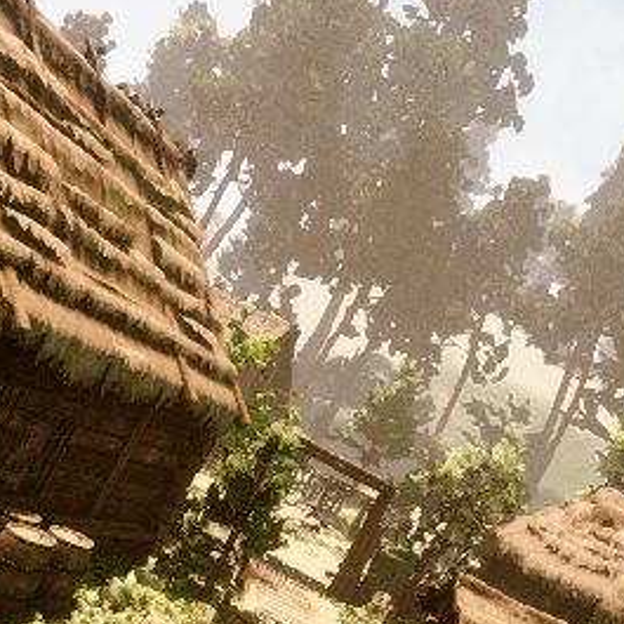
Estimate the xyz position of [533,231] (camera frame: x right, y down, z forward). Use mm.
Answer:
(20799, -7190, 70090)

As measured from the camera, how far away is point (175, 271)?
14959 millimetres

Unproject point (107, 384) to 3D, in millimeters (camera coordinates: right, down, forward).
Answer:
(-3073, 1184, 11876)

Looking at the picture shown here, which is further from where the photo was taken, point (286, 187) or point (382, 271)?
point (286, 187)

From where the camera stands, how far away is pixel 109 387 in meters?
11.9

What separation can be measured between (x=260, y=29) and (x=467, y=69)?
23.0 meters

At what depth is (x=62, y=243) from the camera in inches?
447

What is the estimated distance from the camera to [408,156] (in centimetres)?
6444

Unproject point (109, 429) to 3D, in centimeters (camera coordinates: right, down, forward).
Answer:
(-333, 203, 1288)

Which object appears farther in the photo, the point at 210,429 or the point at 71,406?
the point at 210,429

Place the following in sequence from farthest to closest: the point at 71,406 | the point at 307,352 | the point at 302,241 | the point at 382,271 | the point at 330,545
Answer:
the point at 307,352 → the point at 302,241 → the point at 382,271 → the point at 330,545 → the point at 71,406

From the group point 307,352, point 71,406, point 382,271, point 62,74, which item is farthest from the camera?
point 307,352

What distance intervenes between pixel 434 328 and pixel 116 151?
54.4 m

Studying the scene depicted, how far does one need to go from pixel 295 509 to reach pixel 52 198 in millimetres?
22154

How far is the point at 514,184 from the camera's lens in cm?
7063

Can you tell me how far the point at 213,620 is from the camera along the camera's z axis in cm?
1256

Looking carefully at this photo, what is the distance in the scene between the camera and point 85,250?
12.3 metres

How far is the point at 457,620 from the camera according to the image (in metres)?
10.1

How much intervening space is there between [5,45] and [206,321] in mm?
5647

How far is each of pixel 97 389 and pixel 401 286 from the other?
52019 mm

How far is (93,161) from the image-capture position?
44.1ft

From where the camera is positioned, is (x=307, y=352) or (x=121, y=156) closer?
(x=121, y=156)

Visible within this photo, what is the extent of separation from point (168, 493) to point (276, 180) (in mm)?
53938
